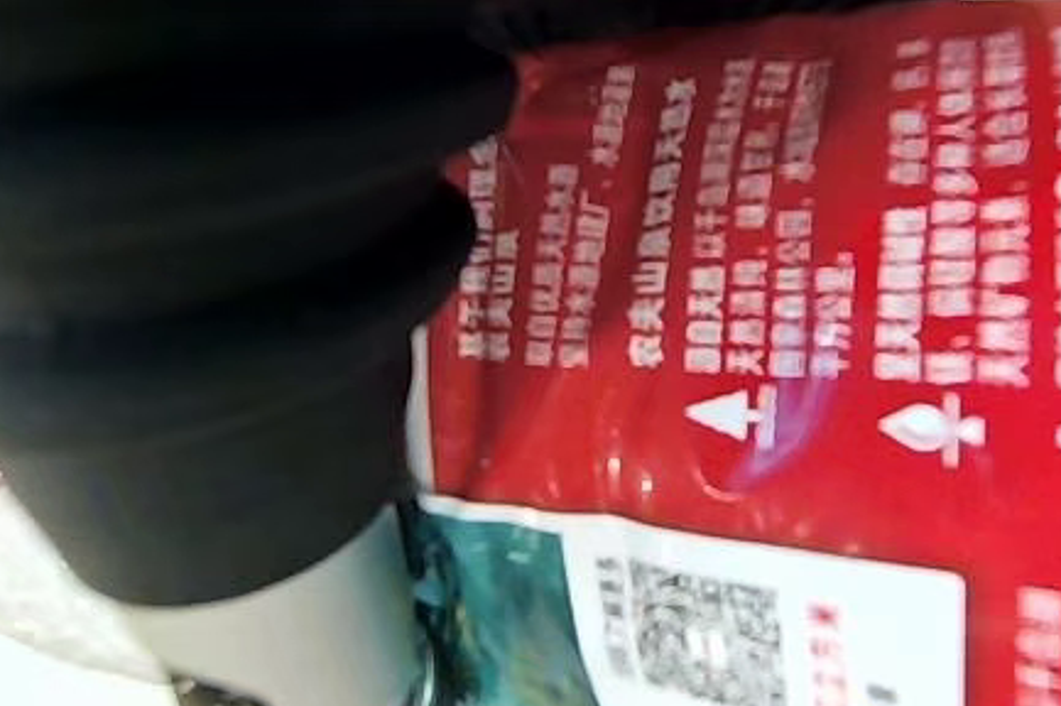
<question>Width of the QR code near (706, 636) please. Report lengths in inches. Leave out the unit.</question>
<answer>0.5</answer>
